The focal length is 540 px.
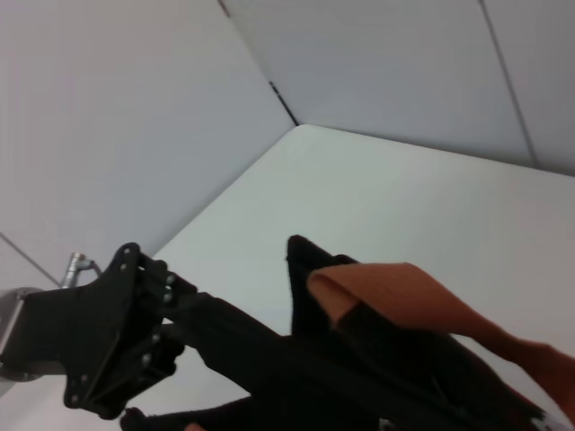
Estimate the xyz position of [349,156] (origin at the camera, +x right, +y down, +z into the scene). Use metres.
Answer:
(0.073, -0.077, 0.700)

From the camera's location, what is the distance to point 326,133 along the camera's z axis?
2.555 ft

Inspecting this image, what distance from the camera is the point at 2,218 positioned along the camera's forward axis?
680 millimetres

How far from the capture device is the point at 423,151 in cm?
62.7

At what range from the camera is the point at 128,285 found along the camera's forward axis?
258 mm

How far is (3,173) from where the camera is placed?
2.190 ft

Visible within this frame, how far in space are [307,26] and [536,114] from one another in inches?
11.14

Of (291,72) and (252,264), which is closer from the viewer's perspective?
(252,264)

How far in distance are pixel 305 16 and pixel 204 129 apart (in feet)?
0.796

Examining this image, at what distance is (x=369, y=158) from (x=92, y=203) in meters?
0.373

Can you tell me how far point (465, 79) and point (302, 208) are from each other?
0.806 ft

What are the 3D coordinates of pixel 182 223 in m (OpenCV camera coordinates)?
(-0.165, 0.010, 0.811)

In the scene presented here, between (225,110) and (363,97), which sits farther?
(225,110)

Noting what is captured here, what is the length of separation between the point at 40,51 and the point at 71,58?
0.035m

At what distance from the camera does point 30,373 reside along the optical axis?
0.294 metres

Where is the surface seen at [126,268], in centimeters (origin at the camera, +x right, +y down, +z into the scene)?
(-8.1, 2.5, 26.4)

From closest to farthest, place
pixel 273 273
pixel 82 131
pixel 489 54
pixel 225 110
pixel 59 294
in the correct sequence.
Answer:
1. pixel 59 294
2. pixel 489 54
3. pixel 273 273
4. pixel 82 131
5. pixel 225 110

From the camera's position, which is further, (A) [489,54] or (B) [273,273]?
(B) [273,273]

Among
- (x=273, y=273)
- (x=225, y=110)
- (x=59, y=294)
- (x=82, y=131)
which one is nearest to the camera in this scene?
(x=59, y=294)

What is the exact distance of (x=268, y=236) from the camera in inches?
25.99

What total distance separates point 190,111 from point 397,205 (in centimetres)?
34.8

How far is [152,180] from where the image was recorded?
76.9 cm

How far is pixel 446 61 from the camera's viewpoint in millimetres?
513
